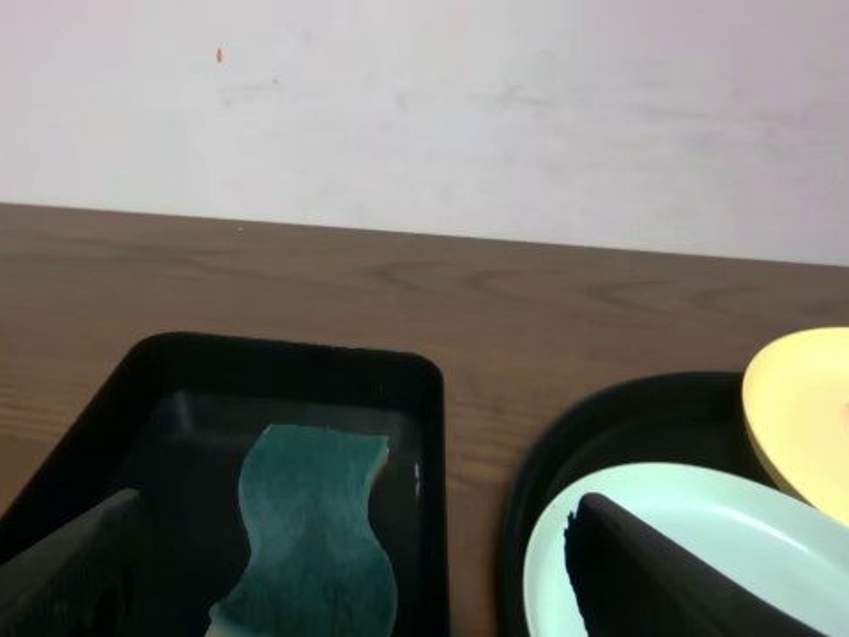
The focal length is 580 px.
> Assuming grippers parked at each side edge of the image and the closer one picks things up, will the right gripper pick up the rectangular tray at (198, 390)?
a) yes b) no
b)
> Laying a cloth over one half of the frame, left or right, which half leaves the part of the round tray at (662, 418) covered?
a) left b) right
b)
